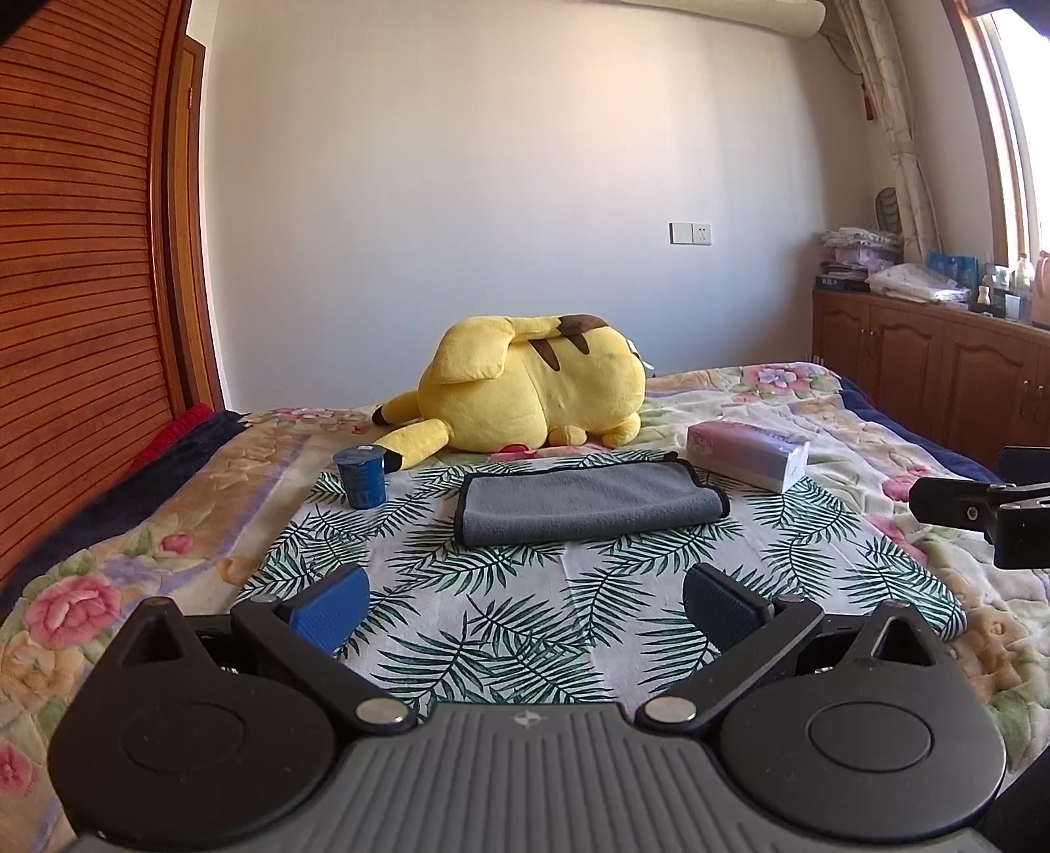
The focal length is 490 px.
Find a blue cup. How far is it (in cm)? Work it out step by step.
Location: (360, 478)
Opposite edges: (359, 446), (368, 509)
Span in pixels = √((368 − 359)² + (509 − 446)²) = 64 px
Actual span ≈ 7.9 cm
Depth = focal length × actual span ÷ span in pixels = 490 × 7.9 ÷ 64 = 60.5 cm
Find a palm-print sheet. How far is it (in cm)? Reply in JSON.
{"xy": [525, 617], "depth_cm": 37.8}
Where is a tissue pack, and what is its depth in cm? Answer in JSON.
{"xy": [749, 455], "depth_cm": 57.3}
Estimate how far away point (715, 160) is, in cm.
154.7
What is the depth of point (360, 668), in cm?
31.5
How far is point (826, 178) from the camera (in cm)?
155.3
